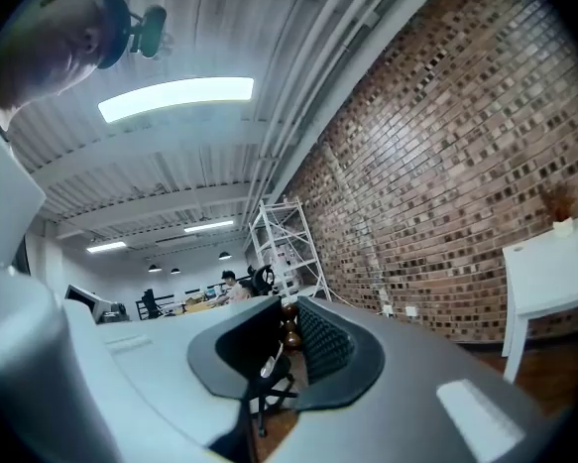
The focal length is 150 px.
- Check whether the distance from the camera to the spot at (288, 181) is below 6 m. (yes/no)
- Yes.
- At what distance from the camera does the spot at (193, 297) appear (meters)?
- 2.13 m.
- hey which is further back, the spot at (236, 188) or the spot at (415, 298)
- The spot at (236, 188).
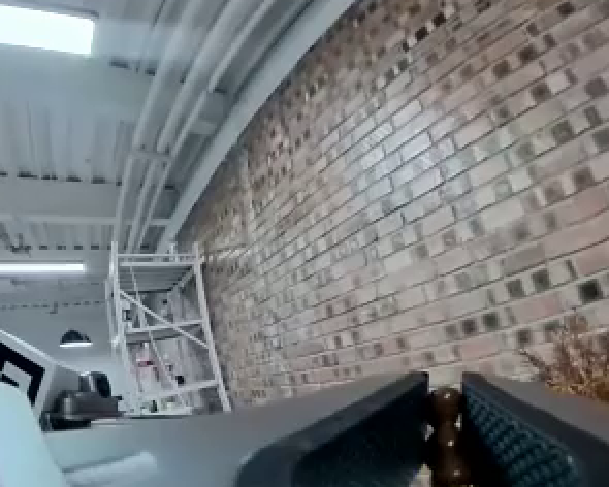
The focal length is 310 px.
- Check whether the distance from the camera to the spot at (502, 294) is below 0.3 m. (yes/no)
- No.
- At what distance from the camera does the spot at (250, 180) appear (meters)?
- 1.78 m.
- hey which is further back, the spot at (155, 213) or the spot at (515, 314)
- The spot at (155, 213).
